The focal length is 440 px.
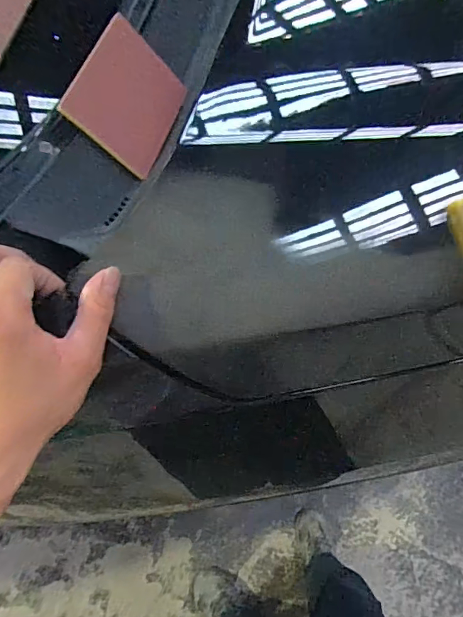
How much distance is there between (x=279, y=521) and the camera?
128.6 centimetres

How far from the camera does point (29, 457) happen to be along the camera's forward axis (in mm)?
266

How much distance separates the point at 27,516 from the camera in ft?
3.981

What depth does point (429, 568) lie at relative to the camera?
1.264m

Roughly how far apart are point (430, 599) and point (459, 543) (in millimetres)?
188

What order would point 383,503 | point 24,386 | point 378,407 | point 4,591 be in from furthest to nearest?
point 383,503 > point 4,591 > point 378,407 > point 24,386

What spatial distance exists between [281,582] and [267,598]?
54 millimetres

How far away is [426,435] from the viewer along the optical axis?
845 millimetres

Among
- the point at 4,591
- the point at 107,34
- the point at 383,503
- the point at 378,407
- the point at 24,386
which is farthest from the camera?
the point at 383,503

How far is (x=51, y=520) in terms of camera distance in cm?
123.1

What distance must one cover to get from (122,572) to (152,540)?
0.113 metres

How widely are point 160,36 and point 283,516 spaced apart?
125.6cm

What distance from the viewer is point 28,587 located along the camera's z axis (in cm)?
119.7

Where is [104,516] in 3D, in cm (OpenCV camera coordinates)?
(-35.4, 59.0, 125.6)

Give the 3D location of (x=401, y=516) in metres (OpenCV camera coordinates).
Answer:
(0.531, 0.652, 1.314)

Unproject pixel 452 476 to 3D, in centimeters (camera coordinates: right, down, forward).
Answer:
(71.4, 54.6, 135.3)

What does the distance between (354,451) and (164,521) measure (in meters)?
0.675

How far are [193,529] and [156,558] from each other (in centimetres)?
12.7

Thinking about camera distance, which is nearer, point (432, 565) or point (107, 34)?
point (107, 34)

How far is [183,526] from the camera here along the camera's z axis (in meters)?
1.280

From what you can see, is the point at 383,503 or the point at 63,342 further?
the point at 383,503

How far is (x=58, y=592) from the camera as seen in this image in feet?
3.937
